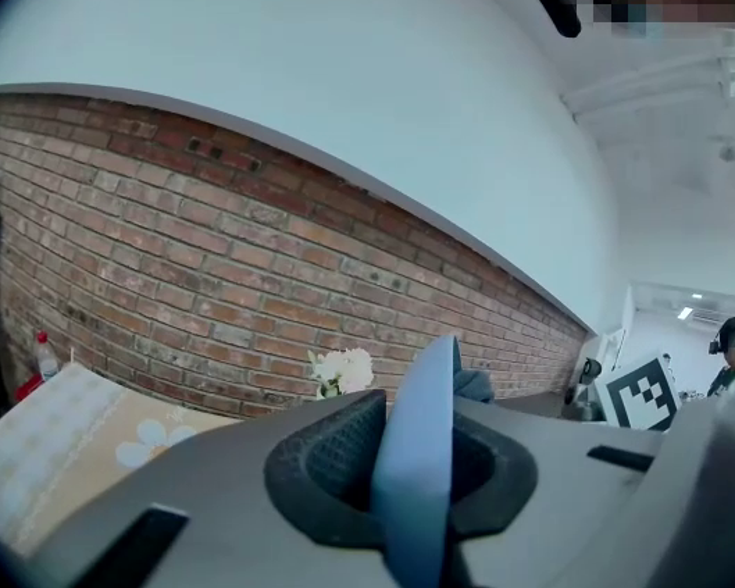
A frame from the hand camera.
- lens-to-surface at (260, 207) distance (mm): 553
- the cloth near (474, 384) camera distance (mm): 174
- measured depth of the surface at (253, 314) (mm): 591
